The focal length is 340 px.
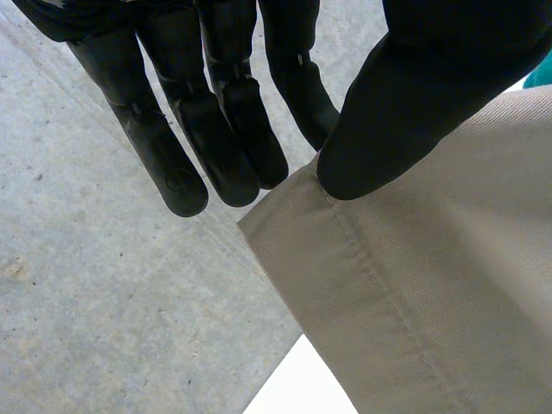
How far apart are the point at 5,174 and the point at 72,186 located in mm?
91

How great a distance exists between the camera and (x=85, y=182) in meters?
0.54

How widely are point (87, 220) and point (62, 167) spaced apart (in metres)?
0.09

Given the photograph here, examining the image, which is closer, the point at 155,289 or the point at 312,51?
the point at 155,289

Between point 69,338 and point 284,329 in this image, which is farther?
point 284,329

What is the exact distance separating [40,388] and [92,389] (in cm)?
6.6

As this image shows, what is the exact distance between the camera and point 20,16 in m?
0.55

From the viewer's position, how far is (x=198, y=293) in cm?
55.9

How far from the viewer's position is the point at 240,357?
0.56 m

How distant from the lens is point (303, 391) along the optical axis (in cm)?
45.2

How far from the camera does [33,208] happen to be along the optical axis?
0.51 m

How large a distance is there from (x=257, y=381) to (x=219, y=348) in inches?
3.41

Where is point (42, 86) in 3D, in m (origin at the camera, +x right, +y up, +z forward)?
(-0.377, 0.199, 0.541)

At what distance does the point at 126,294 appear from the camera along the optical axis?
1.727ft

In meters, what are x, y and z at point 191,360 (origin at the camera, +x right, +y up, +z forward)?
(-0.136, -0.242, 0.539)

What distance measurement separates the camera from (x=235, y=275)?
0.58 m

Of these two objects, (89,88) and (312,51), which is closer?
(89,88)
